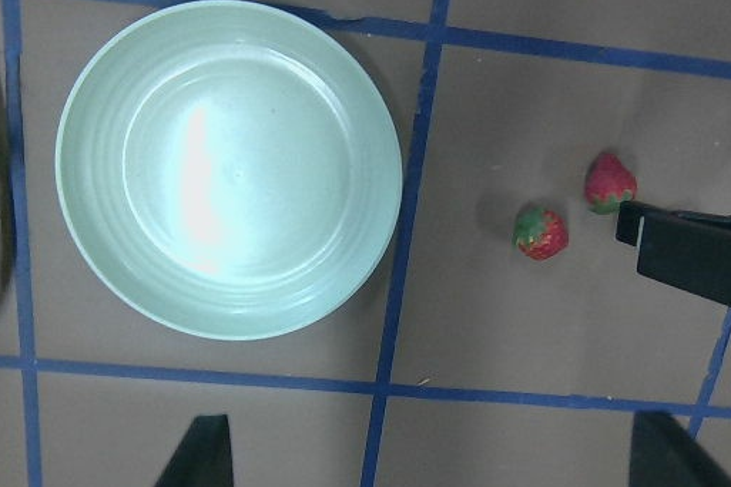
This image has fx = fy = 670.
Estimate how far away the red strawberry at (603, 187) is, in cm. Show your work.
True size ≈ 2.9 cm
Opposite edges: (588, 202), (625, 168)
Size in pixels = √((625 - 588)² + (202 - 168)²) = 50 px
Depth = focal length × true size / size in pixels = 670 × 2.9 / 50 = 38.9 cm
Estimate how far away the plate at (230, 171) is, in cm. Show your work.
True size ≈ 19.6 cm
Opposite edges: (56, 170), (401, 170)
Size in pixels = 401 - 56 = 345 px
Depth = focal length × true size / size in pixels = 670 × 19.6 / 345 = 38.1 cm
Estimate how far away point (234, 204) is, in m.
0.408
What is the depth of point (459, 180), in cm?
41.8
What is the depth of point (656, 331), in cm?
46.6
